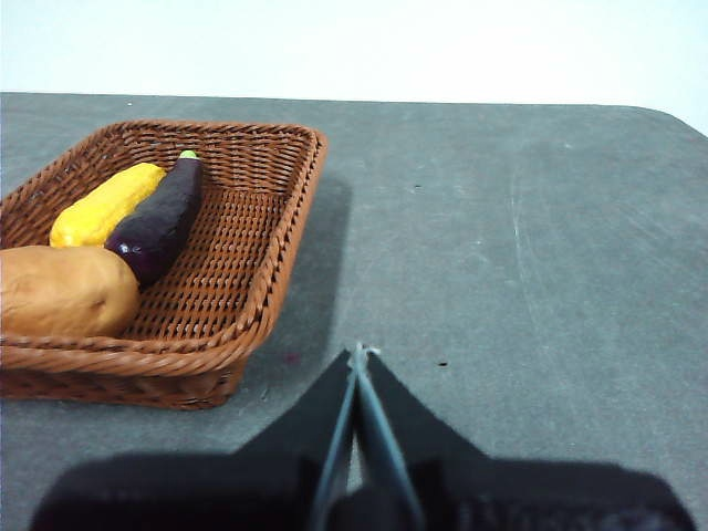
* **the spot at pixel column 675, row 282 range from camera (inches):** 14.5
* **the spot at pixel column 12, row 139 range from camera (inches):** 22.4
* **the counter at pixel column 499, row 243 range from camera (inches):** 16.1
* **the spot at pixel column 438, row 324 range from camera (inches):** 12.7
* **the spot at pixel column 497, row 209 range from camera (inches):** 18.0
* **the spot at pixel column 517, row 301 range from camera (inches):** 13.6
